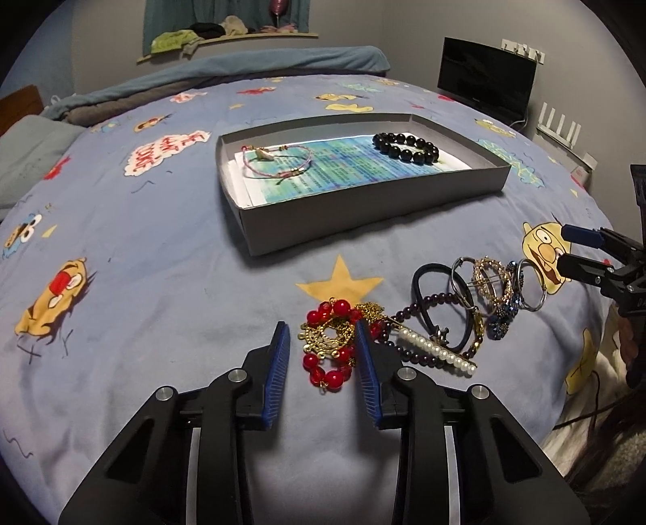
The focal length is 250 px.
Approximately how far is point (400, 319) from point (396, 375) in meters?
0.067

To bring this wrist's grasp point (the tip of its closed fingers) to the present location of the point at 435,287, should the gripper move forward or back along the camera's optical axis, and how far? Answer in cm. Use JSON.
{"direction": "forward", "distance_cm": 2.1}

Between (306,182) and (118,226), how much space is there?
198mm

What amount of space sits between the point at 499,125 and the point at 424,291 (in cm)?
79.0

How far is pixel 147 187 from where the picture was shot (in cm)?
23.0

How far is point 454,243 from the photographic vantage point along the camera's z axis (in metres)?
0.173

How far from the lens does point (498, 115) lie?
102.5 centimetres

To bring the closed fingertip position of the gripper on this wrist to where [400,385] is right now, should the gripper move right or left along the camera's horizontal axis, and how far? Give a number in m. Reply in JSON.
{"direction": "right", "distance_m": 0.026}

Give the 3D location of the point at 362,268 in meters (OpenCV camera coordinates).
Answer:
(0.026, 0.001, 0.158)

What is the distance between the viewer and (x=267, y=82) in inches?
29.78

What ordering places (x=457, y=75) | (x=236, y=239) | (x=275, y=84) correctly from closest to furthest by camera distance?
(x=236, y=239)
(x=275, y=84)
(x=457, y=75)

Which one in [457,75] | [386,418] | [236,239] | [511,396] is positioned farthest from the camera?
[457,75]

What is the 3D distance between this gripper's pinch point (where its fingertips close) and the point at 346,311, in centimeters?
1.7

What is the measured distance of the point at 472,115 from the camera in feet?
1.891

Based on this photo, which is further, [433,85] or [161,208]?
[433,85]

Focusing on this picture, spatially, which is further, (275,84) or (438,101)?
(275,84)

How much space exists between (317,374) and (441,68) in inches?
79.64

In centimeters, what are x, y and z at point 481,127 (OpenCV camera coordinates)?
(41.6, -36.6, 47.5)

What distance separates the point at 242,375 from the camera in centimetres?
7.6

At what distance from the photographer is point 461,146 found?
0.271 meters

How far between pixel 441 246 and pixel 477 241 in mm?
40

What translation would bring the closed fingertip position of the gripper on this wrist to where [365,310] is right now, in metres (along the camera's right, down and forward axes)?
(0.025, -0.010, 0.010)

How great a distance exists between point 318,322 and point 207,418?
84mm

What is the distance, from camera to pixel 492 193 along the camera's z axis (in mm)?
226

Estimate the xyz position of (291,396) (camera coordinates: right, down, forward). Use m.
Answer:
(-0.015, 0.063, 0.109)

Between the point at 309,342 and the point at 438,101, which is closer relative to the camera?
the point at 309,342

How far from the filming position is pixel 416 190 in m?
0.172
